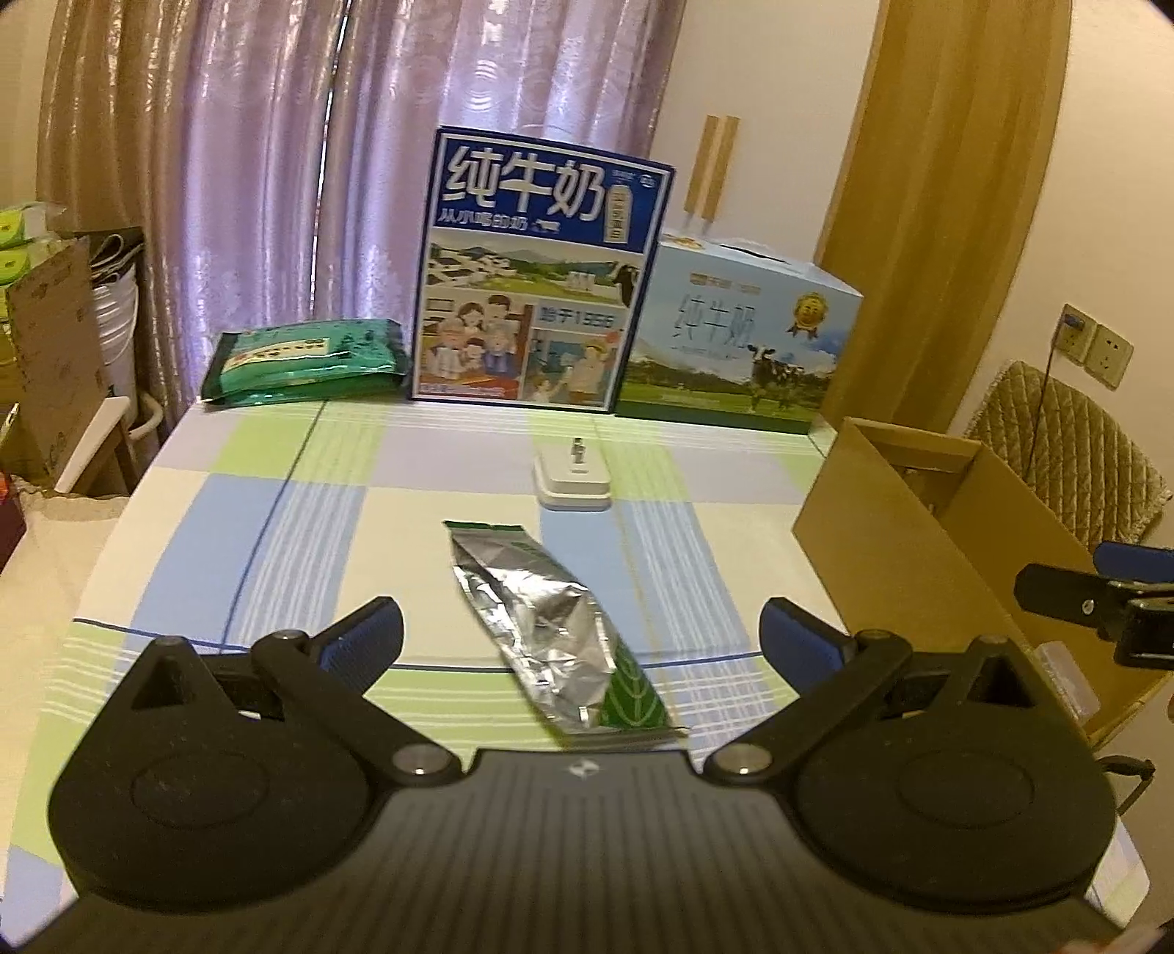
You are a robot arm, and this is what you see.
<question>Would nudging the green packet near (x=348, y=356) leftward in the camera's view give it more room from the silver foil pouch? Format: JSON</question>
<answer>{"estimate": "yes"}</answer>
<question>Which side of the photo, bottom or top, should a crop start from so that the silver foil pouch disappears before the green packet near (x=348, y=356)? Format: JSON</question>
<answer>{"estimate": "bottom"}</answer>
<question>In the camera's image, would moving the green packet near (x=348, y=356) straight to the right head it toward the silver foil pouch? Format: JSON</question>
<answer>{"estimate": "yes"}</answer>
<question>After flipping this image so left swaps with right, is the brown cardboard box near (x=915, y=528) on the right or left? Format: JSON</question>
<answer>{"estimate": "left"}</answer>
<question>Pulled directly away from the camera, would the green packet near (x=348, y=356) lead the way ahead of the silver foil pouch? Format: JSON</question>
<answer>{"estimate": "yes"}</answer>
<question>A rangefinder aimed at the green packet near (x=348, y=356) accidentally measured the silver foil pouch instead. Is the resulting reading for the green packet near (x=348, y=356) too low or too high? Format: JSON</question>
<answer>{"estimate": "too low"}</answer>
